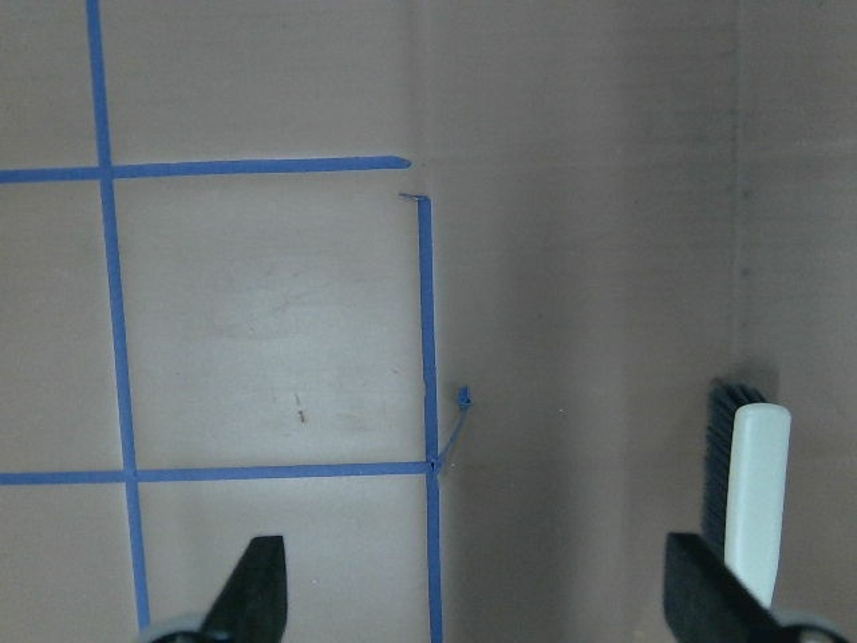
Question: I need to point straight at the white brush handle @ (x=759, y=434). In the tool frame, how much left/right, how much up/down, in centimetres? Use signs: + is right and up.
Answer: +21, -5

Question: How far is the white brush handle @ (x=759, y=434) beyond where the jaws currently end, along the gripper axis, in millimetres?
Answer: 268

